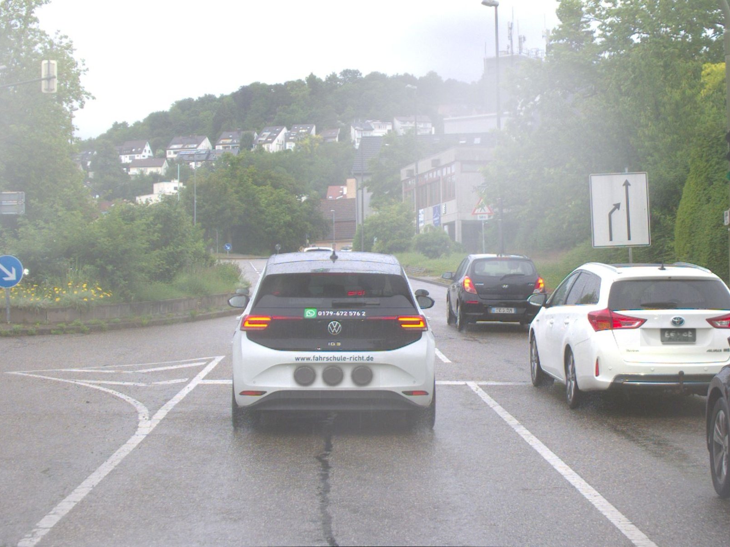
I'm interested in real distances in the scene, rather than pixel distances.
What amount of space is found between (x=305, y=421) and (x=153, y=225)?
18.6 metres

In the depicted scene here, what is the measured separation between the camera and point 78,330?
28.1 meters

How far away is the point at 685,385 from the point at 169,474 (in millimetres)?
5542

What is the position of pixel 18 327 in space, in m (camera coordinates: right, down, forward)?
(-6.06, 0.94, 27.35)

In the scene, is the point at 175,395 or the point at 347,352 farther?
the point at 175,395

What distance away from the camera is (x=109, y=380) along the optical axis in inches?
733

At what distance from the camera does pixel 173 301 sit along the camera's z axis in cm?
3177

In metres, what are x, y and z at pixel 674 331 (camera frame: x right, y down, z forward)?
(2.85, 0.53, 14.39)

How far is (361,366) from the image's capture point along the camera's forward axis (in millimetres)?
12626

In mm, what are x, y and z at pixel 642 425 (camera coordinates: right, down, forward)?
(2538, 1389, 14325)

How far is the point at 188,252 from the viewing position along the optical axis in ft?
114

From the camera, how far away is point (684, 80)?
40548mm

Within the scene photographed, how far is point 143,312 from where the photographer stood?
99.6 ft

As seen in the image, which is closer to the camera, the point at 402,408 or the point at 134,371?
the point at 402,408

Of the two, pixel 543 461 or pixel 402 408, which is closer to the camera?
pixel 543 461

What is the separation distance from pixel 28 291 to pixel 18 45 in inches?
2035

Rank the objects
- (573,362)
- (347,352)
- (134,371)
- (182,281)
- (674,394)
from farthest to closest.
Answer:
(182,281) > (134,371) > (573,362) > (674,394) > (347,352)

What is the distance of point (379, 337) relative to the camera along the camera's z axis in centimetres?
1276

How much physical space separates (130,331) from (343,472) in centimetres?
1825

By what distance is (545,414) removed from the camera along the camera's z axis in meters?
15.1

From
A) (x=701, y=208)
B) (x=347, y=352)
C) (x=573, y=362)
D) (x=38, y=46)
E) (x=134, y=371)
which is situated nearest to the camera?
(x=347, y=352)

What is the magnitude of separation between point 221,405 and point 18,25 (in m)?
64.9

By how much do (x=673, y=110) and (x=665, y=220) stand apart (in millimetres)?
6691
